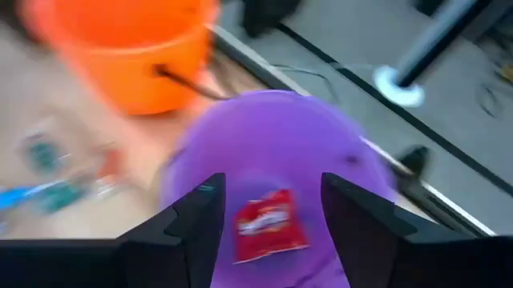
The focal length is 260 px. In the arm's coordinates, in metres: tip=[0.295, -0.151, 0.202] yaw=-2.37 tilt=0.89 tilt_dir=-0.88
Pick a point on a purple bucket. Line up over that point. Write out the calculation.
Purple bucket: pixel (273, 138)
Where the gripper would land: (247, 251)
Offset right in the picture ≈ 0.023 m
Offset up in the picture ≈ 0.106 m
Picture right, in the arm's axes = (cos(yaw), sin(yaw)) = (cos(-2.37), sin(-2.37)) = (-0.717, -0.697)
Picture up, in the arm's axes = (-sin(yaw), cos(yaw)) = (0.697, -0.717)
Move = offset right · picture right + offset up · picture up = 0.023 · (-0.717, -0.697) + 0.106 · (0.697, -0.717) = (0.057, -0.092) m
Goal = tip + move = (0.295, -0.151) + (0.057, -0.092) = (0.352, -0.243) m
Length of the move = √(0.057² + (-0.092)²) = 0.108 m
Lined up before the move (within 0.02 m)? 0.108 ≥ 0.02, so no
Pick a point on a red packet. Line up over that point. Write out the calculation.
Red packet: pixel (268, 228)
Where the gripper would land: (247, 251)
Offset right in the picture ≈ 0.022 m
Offset up in the picture ≈ 0.023 m
Picture right, in the arm's axes = (cos(yaw), sin(yaw)) = (cos(-2.37), sin(-2.37)) = (-0.717, -0.697)
Picture up, in the arm's axes = (-sin(yaw), cos(yaw)) = (0.697, -0.717)
Move = offset right · picture right + offset up · picture up = 0.022 · (-0.717, -0.697) + 0.023 · (0.697, -0.717) = (0.000, -0.032) m
Goal = tip + move = (0.295, -0.151) + (0.000, -0.032) = (0.295, -0.183) m
Length of the move = √(0.000² + (-0.032)²) = 0.032 m
Lined up before the move (within 0.02 m)? 0.032 ≥ 0.02, so no
